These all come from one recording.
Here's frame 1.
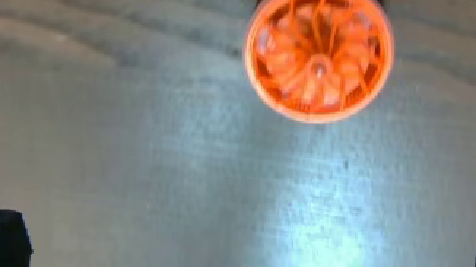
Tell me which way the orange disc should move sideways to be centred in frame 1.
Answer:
Left
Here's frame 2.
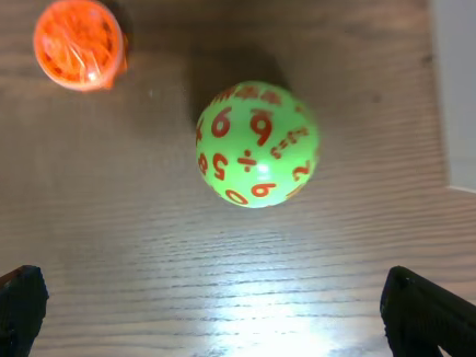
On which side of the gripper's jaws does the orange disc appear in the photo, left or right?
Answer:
Left
